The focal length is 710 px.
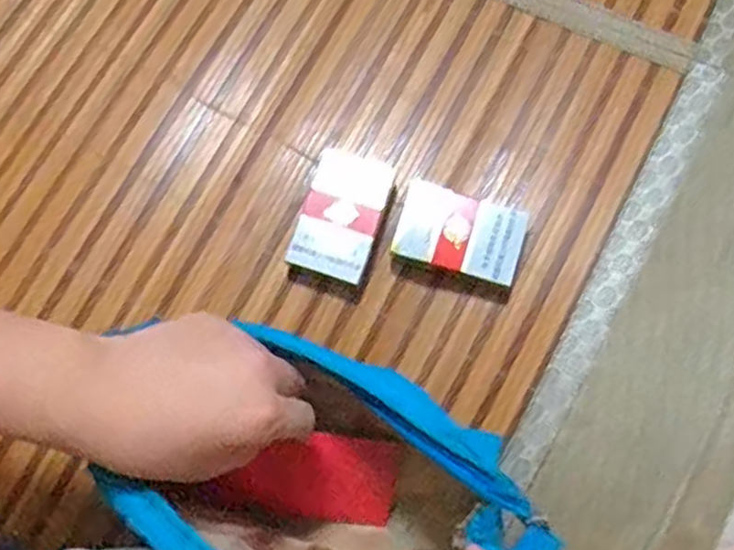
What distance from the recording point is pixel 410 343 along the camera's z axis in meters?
0.498

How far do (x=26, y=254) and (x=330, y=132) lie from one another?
0.231m

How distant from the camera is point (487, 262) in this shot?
18.99 inches

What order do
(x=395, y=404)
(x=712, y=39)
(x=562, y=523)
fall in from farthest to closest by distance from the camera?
(x=712, y=39) → (x=562, y=523) → (x=395, y=404)

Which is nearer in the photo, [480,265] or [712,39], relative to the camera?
[480,265]

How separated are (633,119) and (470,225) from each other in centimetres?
14.8

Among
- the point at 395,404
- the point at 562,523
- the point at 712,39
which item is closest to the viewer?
the point at 395,404

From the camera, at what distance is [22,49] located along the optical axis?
549mm

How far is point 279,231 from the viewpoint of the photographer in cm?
50.5

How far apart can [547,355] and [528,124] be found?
0.170 metres

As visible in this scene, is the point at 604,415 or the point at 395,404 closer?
the point at 395,404

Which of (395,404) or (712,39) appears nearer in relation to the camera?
(395,404)

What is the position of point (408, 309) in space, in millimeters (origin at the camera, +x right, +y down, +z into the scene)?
(29, 24, 501)

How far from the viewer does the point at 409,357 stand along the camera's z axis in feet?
1.625

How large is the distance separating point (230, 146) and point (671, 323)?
33.6 cm

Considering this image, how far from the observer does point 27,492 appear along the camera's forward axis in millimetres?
471

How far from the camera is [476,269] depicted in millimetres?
480

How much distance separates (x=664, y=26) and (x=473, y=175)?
19.0 centimetres

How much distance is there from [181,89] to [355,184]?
0.155 metres

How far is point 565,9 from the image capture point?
544 mm

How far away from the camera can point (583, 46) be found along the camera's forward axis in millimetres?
536

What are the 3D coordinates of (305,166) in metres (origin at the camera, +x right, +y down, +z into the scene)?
(-0.045, -0.079, 0.516)

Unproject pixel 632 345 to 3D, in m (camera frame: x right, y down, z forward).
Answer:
(0.183, 0.049, 0.490)
